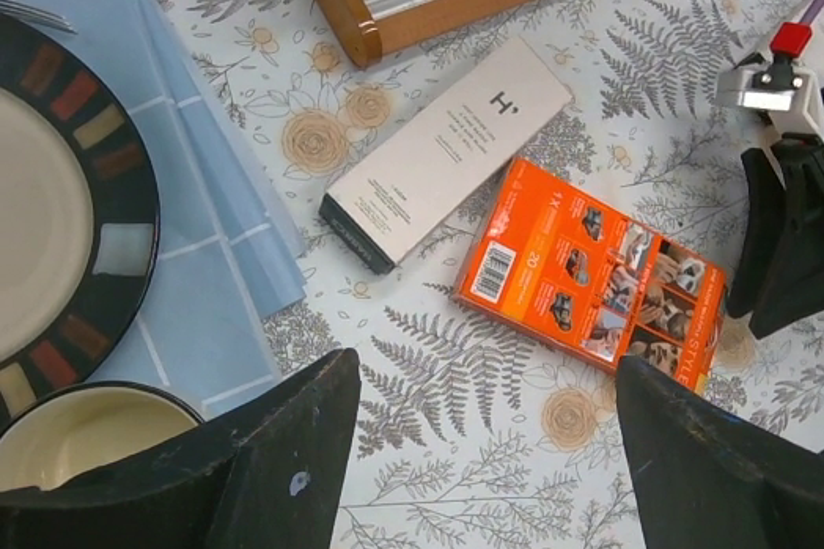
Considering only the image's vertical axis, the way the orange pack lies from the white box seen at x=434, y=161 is down.
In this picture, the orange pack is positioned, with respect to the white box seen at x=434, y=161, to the right.
